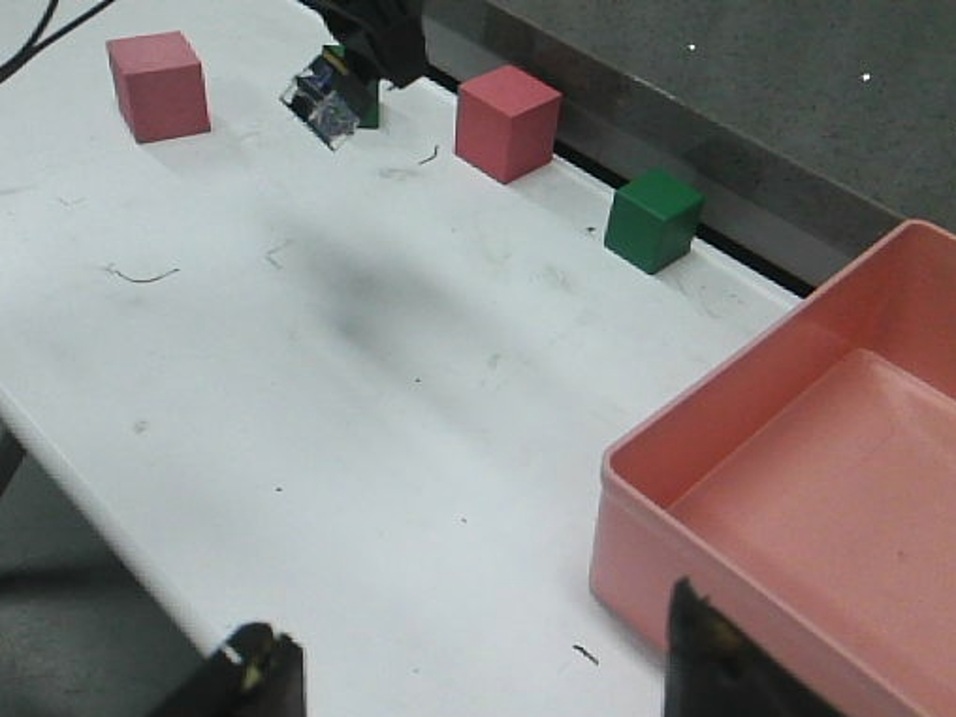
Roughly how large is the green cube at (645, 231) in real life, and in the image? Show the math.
True size ≈ 6.7 cm
Edges: (629, 260), (677, 179)
Size in pixels = sqrt((677 - 629)^2 + (260 - 179)^2) = 94 px
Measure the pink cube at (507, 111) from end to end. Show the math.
True size ≈ 8.9 cm
Edges: (496, 177), (515, 67)
Size in pixels = sqrt((515 - 496)^2 + (177 - 67)^2) = 112 px
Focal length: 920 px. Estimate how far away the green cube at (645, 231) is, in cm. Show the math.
Depth = focal length * true size / size in pixels = 920 * 6.7 / 94 = 65.6 cm
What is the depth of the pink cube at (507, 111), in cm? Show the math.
Depth = focal length * true size / size in pixels = 920 * 8.9 / 112 = 73.1 cm
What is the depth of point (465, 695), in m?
0.457
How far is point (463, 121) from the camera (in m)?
0.747
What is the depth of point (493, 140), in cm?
73.2
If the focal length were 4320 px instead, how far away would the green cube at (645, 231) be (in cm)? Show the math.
Depth = focal length * true size / size in pixels = 4320 * 6.7 / 94 = 307.9 cm
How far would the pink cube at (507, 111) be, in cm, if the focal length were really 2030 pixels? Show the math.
Depth = focal length * true size / size in pixels = 2030 * 8.9 / 112 = 161.3 cm
